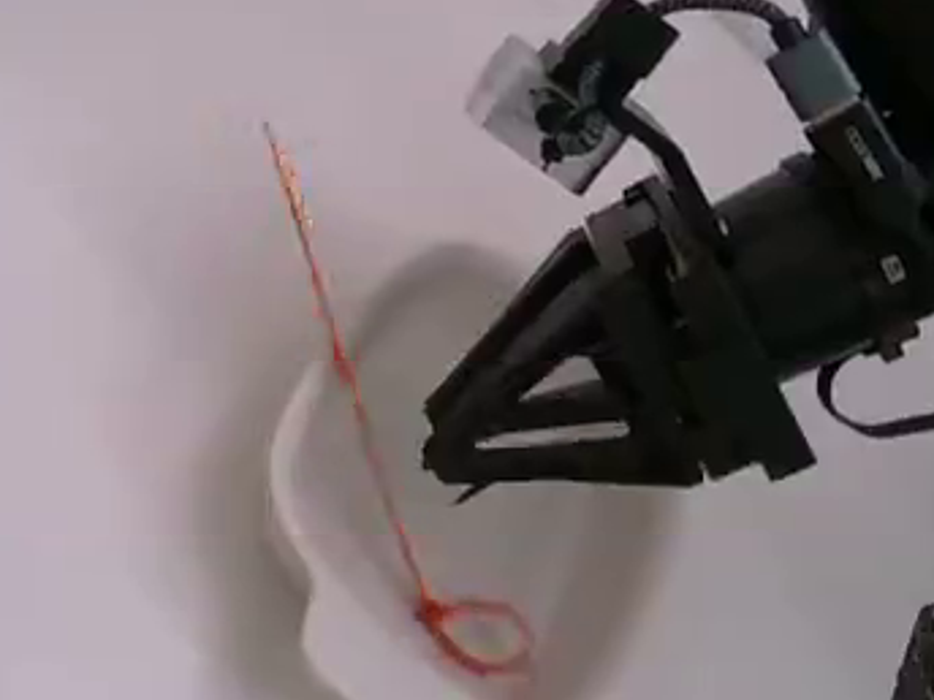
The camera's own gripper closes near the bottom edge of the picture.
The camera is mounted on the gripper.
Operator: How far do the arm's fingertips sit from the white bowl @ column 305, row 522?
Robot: Approximately 225 mm
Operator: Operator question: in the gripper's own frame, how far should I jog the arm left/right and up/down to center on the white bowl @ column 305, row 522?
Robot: Left: 22 mm, down: 130 mm
